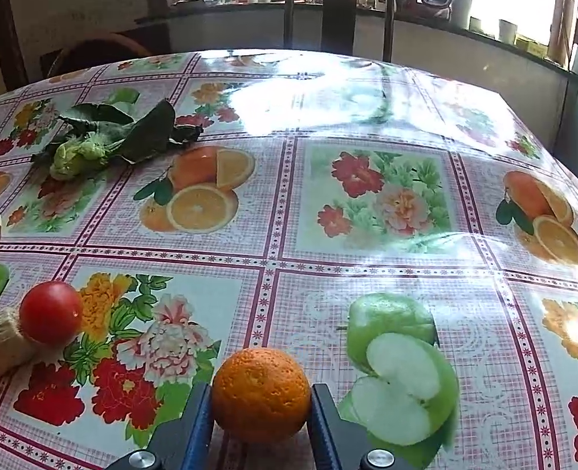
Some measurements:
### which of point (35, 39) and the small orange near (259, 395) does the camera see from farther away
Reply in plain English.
Point (35, 39) is the farther one.

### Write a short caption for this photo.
A gripper reaches for an orange on a table covered with a floral and fruit print tablecloth.

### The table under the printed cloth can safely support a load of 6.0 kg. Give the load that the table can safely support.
The table can safely support 6.0 kg.

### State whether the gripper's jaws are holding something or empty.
The gripper's jaws are positioned around a round orange fruit.

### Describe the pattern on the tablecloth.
The tablecloth has a grid of squares printed with colorful flowers and fruit, divided by red patterned lines.

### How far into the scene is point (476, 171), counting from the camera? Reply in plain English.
234 millimeters or so.

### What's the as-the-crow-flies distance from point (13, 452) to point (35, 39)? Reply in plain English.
That's roughly 2032 millimeters.

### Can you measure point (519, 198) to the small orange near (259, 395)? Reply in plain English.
Around 229 millimeters.

